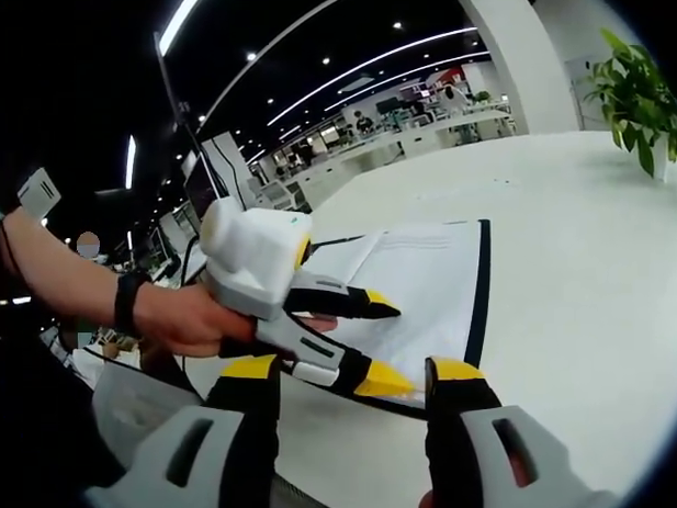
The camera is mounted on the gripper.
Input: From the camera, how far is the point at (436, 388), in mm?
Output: Roughly 72 mm from the viewpoint.
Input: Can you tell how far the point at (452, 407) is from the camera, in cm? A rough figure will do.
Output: 6 cm.
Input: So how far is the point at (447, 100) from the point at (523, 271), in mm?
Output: Approximately 4387 mm.
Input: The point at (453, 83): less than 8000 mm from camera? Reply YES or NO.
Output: YES
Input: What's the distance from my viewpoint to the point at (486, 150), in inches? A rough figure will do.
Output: Its depth is about 26 in.
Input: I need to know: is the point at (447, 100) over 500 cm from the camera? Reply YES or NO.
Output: NO
